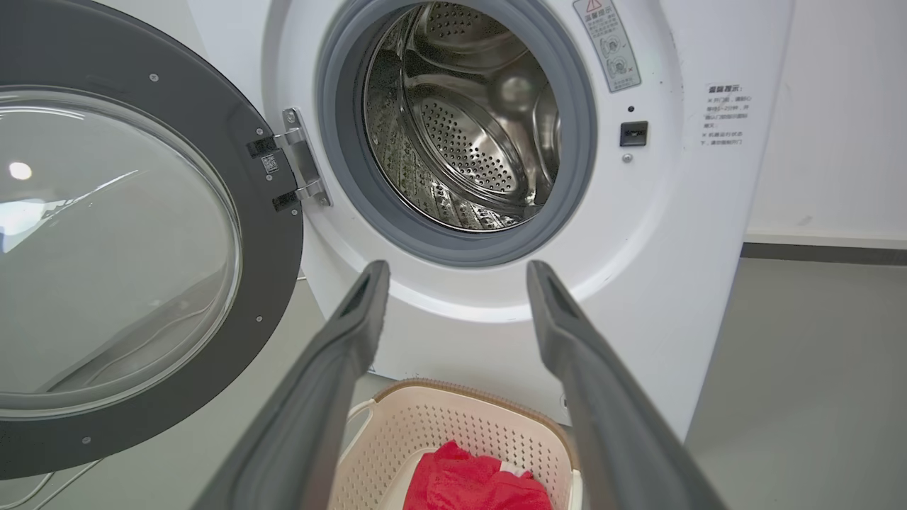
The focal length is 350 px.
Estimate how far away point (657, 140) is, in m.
0.313
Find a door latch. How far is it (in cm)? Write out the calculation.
Pixel: (291, 140)
Opposite edges: (282, 112), (312, 198)
Span in the image = √((312 − 282)² + (198 − 112)²) = 91 px
Actual span ≈ 11.9 cm
Depth = focal length × actual span / span in the image = 350 × 11.9 / 91 = 45.8 cm
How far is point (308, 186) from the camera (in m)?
0.502
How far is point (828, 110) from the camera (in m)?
0.653
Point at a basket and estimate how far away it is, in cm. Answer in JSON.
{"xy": [426, 413], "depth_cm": 56.1}
